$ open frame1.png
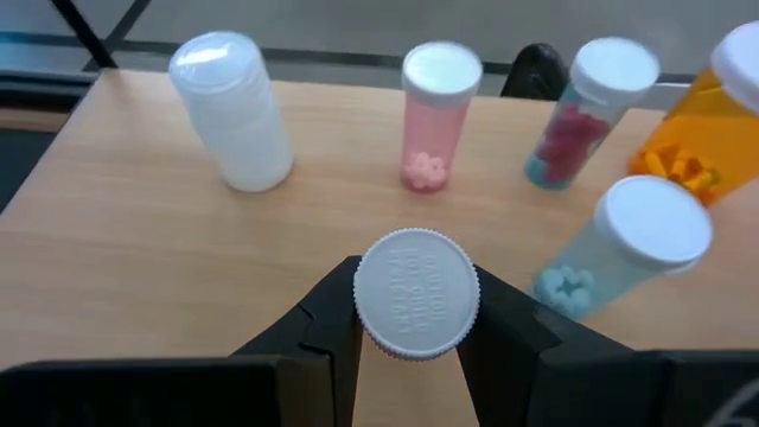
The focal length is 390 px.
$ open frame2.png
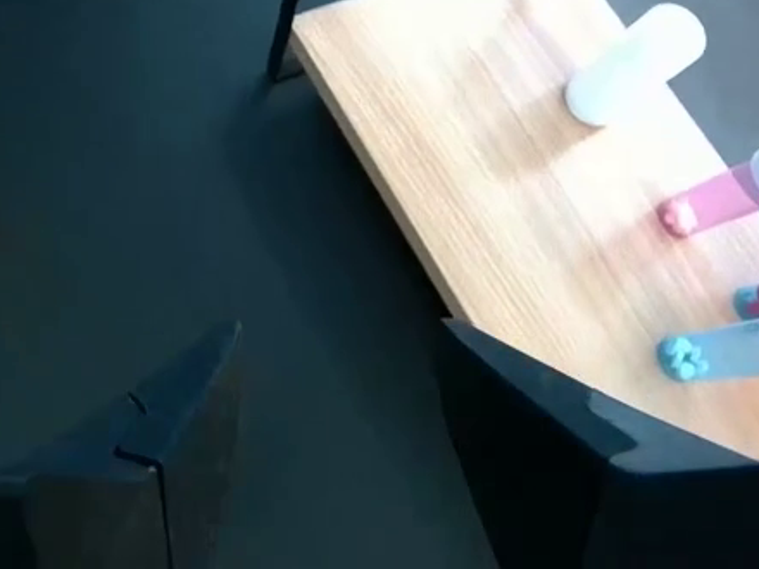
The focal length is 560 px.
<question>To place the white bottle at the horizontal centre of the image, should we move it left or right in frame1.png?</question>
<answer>right</answer>
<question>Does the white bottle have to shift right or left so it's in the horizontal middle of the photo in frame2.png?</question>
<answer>left</answer>
